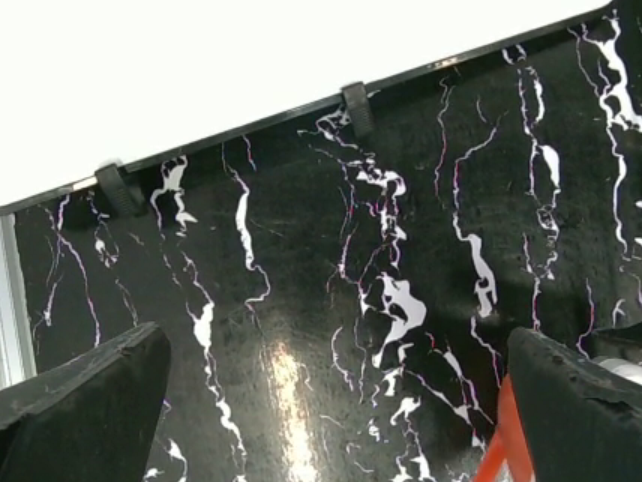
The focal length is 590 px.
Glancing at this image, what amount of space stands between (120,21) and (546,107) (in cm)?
25.5

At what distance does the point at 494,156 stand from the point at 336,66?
11.5 centimetres

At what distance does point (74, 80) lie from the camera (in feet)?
1.02

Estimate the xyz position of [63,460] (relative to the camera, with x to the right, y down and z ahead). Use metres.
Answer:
(-0.041, 0.035, 0.094)

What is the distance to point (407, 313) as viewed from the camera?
36.5cm

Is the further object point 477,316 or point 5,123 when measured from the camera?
point 477,316

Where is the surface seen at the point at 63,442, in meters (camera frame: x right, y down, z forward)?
(-0.041, 0.032, 0.094)

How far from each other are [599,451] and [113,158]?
29.8 cm

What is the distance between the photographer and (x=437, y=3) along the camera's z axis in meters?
0.34

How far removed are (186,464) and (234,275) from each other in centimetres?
12.3

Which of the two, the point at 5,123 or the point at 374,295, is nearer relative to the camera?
the point at 5,123

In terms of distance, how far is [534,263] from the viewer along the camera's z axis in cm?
36.2

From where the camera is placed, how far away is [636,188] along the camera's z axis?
1.185ft

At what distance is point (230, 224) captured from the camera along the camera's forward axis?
1.232 feet

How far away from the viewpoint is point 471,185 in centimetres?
36.8

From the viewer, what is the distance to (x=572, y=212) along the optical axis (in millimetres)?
363

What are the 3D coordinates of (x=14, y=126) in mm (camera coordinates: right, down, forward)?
(-161, -60, 315)

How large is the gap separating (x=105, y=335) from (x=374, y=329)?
0.17 meters

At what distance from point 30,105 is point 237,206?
127 millimetres

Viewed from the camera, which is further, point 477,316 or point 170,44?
point 477,316

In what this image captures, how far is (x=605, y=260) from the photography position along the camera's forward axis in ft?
1.18
